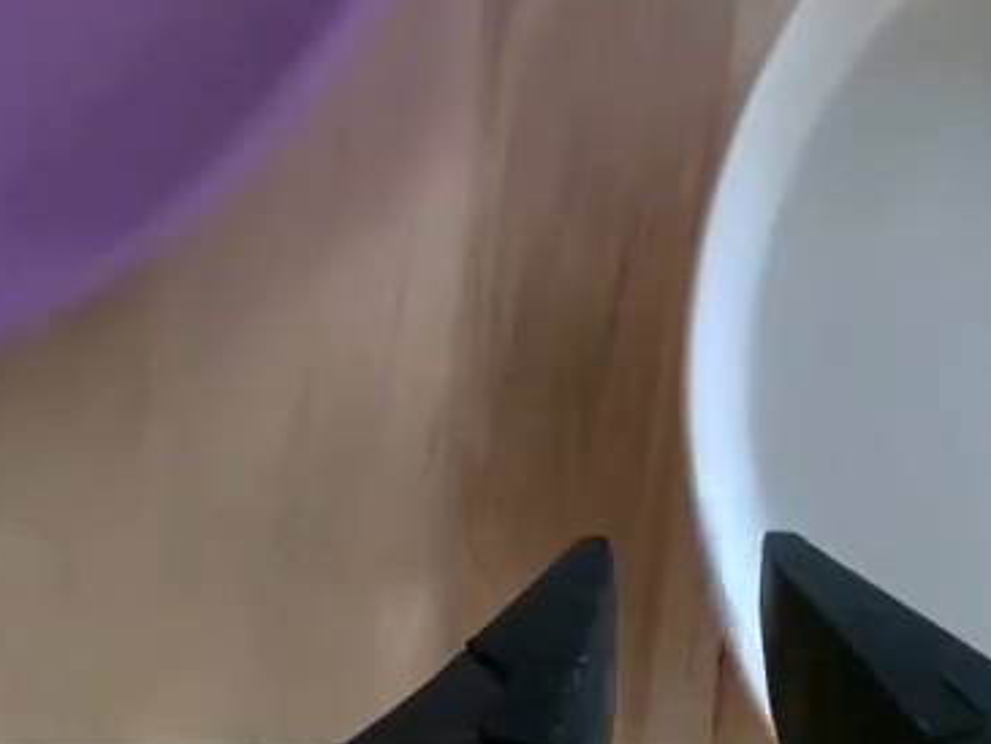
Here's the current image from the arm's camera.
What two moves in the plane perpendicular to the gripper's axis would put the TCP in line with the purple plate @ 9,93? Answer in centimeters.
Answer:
left 10; up 6
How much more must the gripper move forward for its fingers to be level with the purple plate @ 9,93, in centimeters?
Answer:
4
